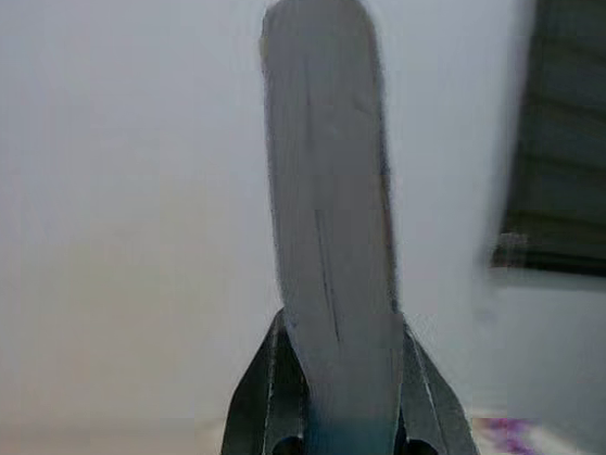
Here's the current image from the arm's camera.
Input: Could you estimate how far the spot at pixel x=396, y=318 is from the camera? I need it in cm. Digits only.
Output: 6.8
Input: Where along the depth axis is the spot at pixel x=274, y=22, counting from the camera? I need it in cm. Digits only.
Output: 7.0
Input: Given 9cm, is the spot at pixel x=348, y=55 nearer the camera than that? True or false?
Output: True.
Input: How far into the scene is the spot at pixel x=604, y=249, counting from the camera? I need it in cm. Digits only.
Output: 91.5
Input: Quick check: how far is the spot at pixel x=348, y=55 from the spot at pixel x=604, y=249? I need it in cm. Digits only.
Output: 105.2
